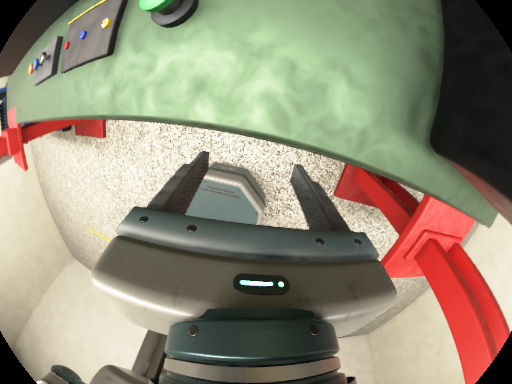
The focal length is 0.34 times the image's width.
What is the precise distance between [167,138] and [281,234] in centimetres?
130.0

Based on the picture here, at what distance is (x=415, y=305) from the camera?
2010 mm

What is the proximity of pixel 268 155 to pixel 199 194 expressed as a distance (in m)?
0.501

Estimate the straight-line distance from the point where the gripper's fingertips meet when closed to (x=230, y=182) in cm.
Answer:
76.0

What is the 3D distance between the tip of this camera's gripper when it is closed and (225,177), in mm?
777

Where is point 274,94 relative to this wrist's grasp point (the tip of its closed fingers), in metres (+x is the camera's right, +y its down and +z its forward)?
(0.030, -0.099, 0.002)

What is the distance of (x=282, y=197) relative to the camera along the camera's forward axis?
125.6 cm

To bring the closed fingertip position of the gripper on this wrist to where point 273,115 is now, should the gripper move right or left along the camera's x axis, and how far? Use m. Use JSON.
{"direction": "right", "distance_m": 0.030}

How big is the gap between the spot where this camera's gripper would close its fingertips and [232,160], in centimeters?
98.5

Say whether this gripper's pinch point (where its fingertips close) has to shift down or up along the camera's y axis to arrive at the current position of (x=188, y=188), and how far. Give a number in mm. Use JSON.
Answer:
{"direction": "down", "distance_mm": 28}

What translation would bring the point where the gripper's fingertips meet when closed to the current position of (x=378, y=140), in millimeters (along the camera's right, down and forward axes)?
(194, -49, 10)

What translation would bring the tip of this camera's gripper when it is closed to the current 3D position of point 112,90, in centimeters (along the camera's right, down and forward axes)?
(-26.1, -15.9, 0.4)

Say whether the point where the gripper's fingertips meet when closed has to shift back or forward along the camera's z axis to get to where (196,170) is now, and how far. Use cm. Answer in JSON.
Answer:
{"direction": "back", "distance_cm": 5.7}

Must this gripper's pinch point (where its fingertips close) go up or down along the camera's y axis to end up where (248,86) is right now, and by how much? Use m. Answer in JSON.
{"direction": "up", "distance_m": 0.111}

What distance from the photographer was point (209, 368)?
24 mm

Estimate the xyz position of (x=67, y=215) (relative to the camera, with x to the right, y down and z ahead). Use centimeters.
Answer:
(-352.3, 43.9, 188.7)

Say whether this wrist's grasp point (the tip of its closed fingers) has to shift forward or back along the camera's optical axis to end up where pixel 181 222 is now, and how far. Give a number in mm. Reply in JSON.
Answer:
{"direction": "back", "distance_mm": 133}

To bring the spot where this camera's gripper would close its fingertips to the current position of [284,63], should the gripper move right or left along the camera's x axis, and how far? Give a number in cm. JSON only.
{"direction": "right", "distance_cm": 4.3}

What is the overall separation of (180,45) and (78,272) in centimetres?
584.4

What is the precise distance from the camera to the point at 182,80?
205 mm
